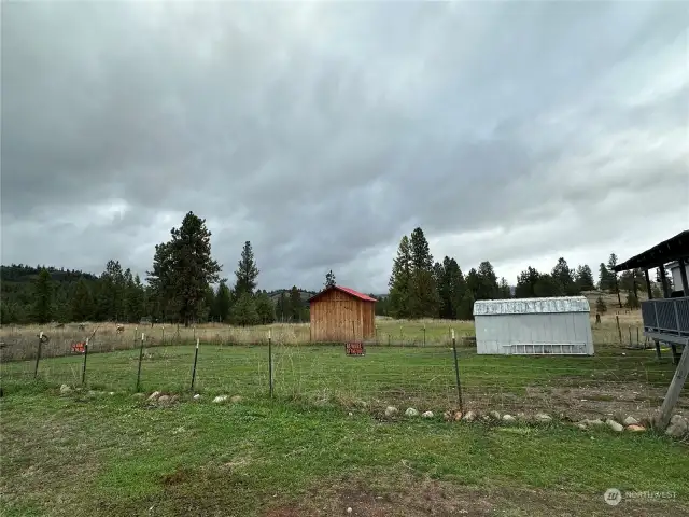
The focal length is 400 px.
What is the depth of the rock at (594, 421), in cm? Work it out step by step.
Opposite edges: (584, 422), (603, 421)
Physical size ≈ 29.7 cm
Apparent size = √((603 - 584)² + (422 - 421)²) = 19 px
Distance = focal length · physical size / apparent size = 400 · 29.7 / 19 = 625.3 cm
